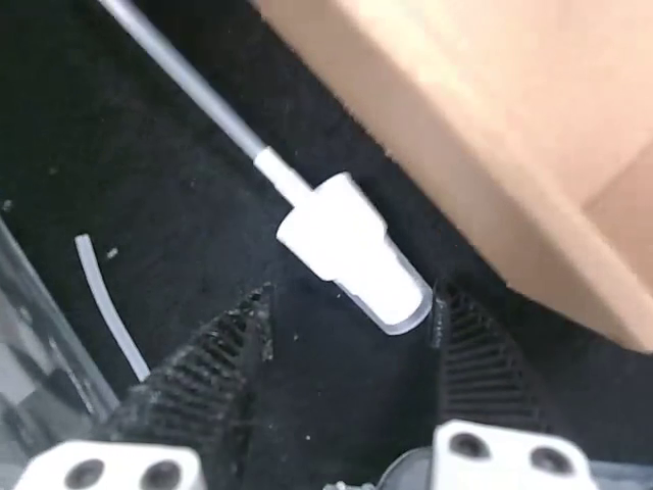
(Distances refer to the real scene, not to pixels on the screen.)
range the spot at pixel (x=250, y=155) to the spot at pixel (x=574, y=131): 90 mm
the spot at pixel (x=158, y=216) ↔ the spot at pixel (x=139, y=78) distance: 36 mm
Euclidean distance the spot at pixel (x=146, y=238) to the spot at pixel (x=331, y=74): 65 mm
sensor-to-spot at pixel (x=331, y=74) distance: 110 mm
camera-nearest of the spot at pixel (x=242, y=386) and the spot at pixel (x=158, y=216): the spot at pixel (x=242, y=386)
